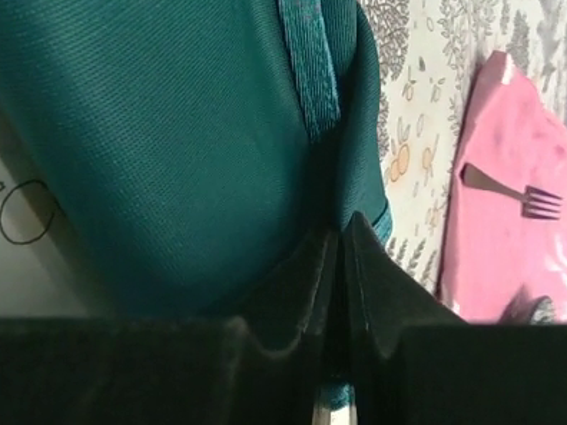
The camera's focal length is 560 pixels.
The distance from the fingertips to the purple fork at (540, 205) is 32.5 cm.
